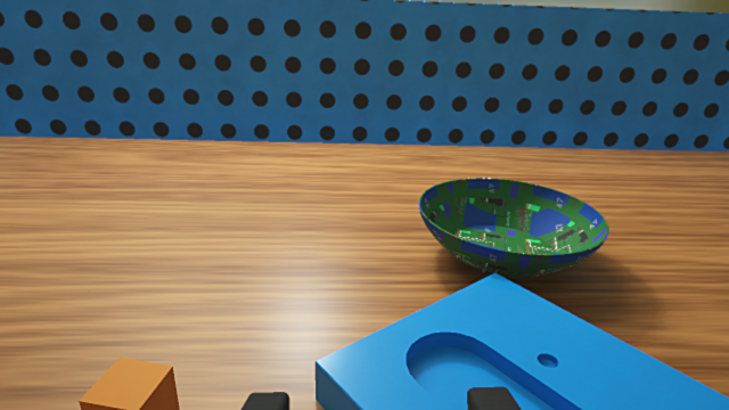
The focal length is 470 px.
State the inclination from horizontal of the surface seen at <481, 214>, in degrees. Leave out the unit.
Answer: 41
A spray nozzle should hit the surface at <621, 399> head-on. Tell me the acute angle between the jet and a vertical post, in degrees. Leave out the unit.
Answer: 0
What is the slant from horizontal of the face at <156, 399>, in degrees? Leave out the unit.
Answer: 89
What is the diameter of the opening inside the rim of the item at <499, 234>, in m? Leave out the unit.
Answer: 0.125
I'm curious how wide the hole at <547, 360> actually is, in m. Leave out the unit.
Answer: 0.009
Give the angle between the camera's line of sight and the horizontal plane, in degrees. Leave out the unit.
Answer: 24
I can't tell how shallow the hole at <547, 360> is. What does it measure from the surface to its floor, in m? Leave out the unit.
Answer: 0.003
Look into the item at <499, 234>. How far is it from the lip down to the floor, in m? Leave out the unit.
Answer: 0.031
